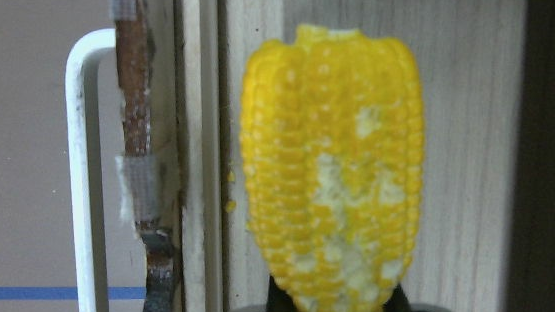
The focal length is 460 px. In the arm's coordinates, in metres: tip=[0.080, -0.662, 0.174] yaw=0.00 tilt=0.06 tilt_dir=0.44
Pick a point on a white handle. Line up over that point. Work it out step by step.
White handle: at (81, 77)
Going straight down, the gripper lands at: (329, 285)
Error right in the picture ~ -0.090 m
Error up in the picture ~ 0.074 m
Picture right, in the arm's axes = (cos(yaw), sin(yaw)) = (cos(0.00), sin(0.00)) = (1.000, 0.000)
Picture up, in the arm's axes = (-sin(yaw), cos(yaw)) = (0.000, 1.000)
Move = error right * picture right + error up * picture up = -0.090 * (1.000, 0.000) + 0.074 * (0.000, 1.000) = (-0.090, 0.074) m
New position = tip + move = (0.080, -0.662) + (-0.090, 0.074) = (-0.010, -0.588) m
Length of the move = sqrt((-0.090)**2 + 0.074**2) = 0.117 m
Lined up before moving (within 0.02 m)? 0.117 >= 0.02, so no
